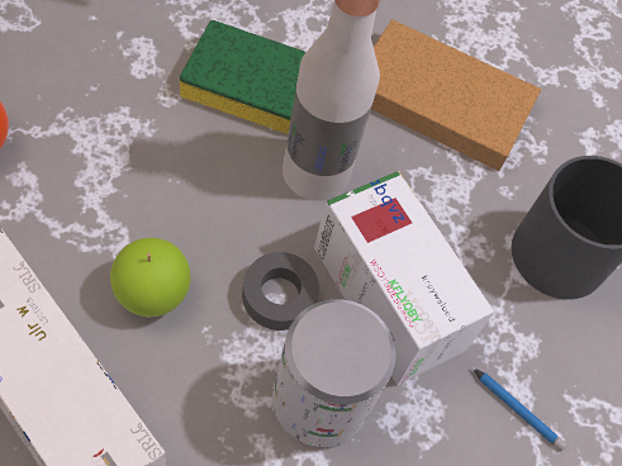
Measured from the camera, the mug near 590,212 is 77.4 centimetres away.
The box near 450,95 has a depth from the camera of 81.5 centimetres.
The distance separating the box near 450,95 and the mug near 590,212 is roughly 16.0 centimetres.
